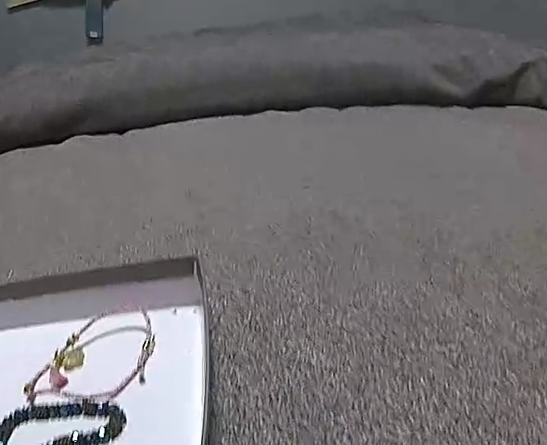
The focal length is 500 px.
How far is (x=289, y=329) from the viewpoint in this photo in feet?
0.96

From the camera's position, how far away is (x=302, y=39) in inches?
32.96

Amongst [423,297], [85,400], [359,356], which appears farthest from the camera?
[423,297]

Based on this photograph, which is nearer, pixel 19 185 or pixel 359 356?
pixel 359 356

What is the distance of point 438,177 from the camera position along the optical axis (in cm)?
50.6

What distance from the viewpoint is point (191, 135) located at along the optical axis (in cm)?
68.4

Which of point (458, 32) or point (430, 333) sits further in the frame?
point (458, 32)

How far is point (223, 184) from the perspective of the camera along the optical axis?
0.52 meters

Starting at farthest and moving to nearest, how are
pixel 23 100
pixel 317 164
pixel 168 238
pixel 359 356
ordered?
pixel 23 100, pixel 317 164, pixel 168 238, pixel 359 356

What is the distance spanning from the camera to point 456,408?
22.3cm

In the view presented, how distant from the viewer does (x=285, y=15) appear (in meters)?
2.09

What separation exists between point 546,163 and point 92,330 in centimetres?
54.9

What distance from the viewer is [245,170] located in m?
0.55

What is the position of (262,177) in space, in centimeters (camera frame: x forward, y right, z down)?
(52.2, -1.0, -4.7)

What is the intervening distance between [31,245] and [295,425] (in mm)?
320

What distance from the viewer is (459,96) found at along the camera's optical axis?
77.8 cm

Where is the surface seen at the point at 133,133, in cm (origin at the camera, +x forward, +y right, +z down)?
(72.9, -20.5, -14.1)

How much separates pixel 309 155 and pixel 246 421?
395 millimetres

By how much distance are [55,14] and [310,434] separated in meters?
2.21

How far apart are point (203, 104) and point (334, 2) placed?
5.292 ft

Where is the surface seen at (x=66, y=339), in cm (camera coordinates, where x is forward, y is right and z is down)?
(28.6, -13.0, 7.2)

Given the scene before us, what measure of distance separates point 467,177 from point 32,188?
510 millimetres

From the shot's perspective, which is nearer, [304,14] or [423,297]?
[423,297]
